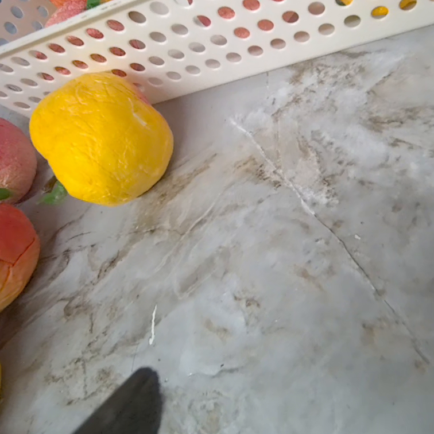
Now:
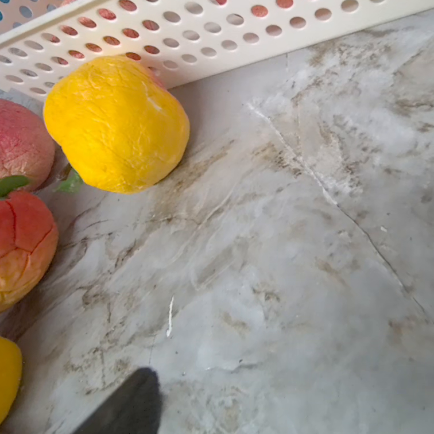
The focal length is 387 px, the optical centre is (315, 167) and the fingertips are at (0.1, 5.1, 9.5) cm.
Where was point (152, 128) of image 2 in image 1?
[137, 142]
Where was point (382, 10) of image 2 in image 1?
[356, 33]
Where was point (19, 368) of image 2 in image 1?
out of view
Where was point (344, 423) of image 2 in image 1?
[320, 421]
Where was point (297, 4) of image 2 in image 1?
[277, 27]
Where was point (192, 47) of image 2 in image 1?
[177, 65]
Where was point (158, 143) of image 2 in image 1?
[142, 157]
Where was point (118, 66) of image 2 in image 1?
[105, 82]
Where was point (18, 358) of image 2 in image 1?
out of view
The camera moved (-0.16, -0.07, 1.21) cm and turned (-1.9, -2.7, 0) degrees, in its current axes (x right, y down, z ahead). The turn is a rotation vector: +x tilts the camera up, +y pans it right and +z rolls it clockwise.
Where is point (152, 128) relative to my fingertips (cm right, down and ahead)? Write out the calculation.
Match in image 1: (137, 142)
Lens distortion: small
With the camera's turn undone = (137, 142) rotated by (1.9, 2.7, 0) degrees = (158, 130)
Disparity in x = 158 − 152 = 6 px, too small to triangulate
Depth ≈ 20.1 cm
Right of the camera = (x − centre x) × depth / focal length = (152 − 315) × 20.1 / 387 = -8.5 cm
Down from the camera = (y − centre y) × depth / focal length = (128 − 167) × 20.1 / 387 = -2.0 cm
From the fingertips = (right, down, depth) − fingertips = (-8.5, -2.0, 20.1) − (0.1, 5.1, 9.5) = (-8.6, -7.1, 10.6) cm
If I closed now, would that point be between the fingertips? no
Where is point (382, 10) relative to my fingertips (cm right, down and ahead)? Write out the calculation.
Match in image 1: (356, 33)
Lens distortion: small
With the camera's turn undone = (356, 33) rotated by (1.9, 2.7, 0) degrees = (375, 18)
Disparity in y = 18 − 10 = 8 px, too small to triangulate
Depth ≈ 19.8 cm
Right of the camera ≈ 3.4 cm
Down from the camera ≈ -7.5 cm
From the fingertips = (right, down, depth) − fingertips = (3.4, -7.5, 19.8) − (0.1, 5.1, 9.5) = (3.3, -12.6, 10.3) cm
If I closed now, would that point be between the fingertips? no
